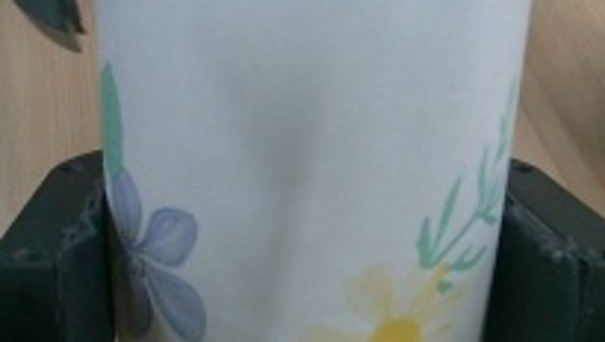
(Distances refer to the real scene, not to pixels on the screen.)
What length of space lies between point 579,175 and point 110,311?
17.5 cm

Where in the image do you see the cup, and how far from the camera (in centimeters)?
(317, 204), 6.4 centimeters

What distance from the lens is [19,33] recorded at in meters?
0.24

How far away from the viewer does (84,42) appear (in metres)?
0.23

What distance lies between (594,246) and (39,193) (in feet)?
0.22

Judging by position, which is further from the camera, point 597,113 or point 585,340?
point 597,113

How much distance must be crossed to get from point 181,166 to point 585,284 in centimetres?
4.5

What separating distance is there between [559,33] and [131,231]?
0.695ft

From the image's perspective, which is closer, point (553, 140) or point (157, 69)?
point (157, 69)

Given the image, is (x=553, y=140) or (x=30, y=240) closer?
(x=30, y=240)

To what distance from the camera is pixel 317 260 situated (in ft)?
0.21

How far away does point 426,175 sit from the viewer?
6.6 cm

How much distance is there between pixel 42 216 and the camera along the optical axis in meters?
0.07

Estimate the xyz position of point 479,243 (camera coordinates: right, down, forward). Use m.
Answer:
(0.020, 0.008, 0.075)

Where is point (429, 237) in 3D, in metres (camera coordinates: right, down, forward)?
(0.013, 0.007, 0.068)

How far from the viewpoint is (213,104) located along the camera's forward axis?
0.203ft

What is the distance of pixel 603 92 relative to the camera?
0.23 meters

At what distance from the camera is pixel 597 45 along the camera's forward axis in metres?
0.24
